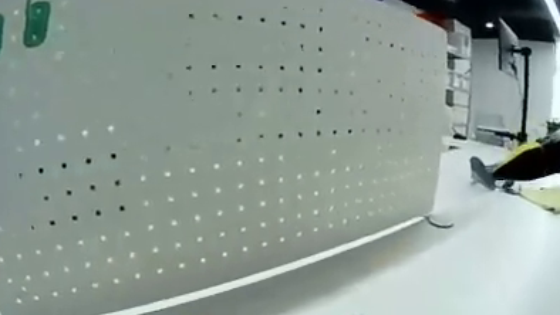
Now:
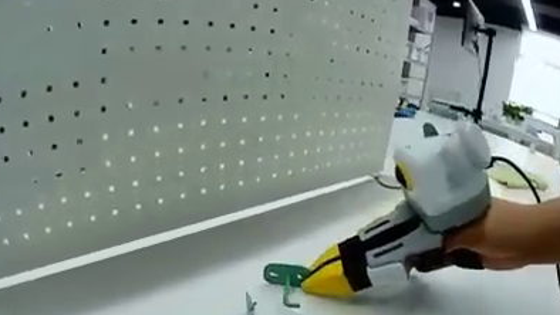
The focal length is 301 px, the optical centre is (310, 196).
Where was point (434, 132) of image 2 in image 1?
[480, 165]
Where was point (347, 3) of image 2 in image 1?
[384, 52]
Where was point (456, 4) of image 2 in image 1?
[490, 25]
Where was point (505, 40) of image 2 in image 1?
[541, 55]
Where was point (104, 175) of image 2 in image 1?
[167, 234]
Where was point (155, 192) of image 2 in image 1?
[218, 247]
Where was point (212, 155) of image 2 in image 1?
[271, 210]
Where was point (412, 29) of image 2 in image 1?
[451, 56]
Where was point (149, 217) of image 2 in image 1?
[212, 270]
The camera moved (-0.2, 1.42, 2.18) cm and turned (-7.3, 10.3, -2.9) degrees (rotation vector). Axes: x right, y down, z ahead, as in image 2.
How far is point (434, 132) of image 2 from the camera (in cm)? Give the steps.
Same point in image 1: (480, 165)
Lens distortion: too large to triangulate
Depth ≈ 80.3 cm
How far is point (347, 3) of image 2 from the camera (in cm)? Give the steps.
Same point in image 1: (384, 52)
Lens distortion: too large to triangulate
Depth ≈ 34.9 cm
